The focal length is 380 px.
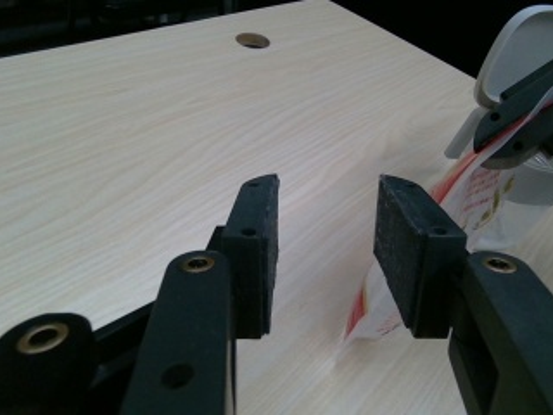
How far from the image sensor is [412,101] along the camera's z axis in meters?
0.494

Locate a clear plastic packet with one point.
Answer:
(472,196)

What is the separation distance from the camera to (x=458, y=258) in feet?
0.246

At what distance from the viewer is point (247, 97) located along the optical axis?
440 mm

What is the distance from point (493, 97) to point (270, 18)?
412 millimetres

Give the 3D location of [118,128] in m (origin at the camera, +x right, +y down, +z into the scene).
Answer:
(-0.152, -0.076, 0.373)

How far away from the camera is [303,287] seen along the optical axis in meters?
0.282

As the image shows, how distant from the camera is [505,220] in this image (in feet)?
0.979

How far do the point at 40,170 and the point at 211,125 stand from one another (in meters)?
0.157

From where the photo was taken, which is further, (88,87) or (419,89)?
(419,89)

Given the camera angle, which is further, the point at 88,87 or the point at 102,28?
the point at 102,28

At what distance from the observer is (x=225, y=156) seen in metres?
0.367

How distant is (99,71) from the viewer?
432 millimetres

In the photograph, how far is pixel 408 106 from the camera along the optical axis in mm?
483

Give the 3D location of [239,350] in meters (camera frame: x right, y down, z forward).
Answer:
(-0.024, 0.093, 0.246)

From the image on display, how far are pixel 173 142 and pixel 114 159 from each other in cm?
5.5

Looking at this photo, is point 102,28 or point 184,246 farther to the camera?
point 102,28

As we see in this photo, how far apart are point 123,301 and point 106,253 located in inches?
1.69
